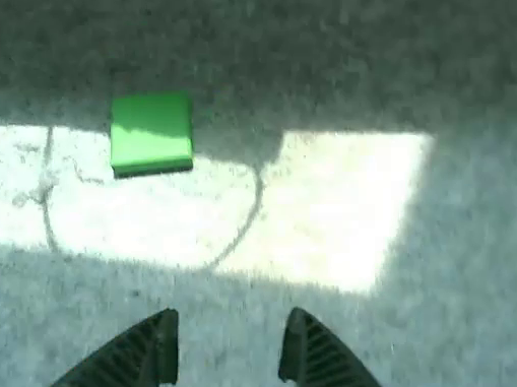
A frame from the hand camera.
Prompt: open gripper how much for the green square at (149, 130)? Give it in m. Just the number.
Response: 0.035

